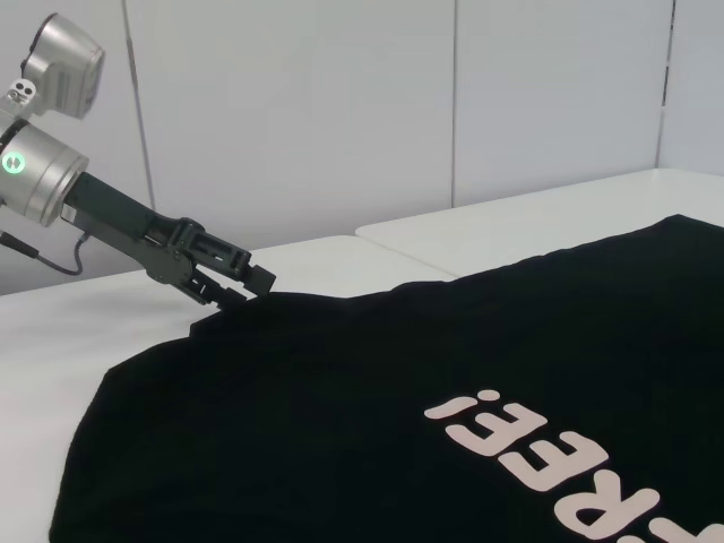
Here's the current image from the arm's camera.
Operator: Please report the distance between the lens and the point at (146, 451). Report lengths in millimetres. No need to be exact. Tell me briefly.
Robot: 374 millimetres.
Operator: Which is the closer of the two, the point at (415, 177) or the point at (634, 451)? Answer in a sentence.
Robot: The point at (634, 451) is nearer.
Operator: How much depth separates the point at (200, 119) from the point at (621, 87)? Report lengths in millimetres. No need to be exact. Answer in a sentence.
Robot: The gap is 278 millimetres.
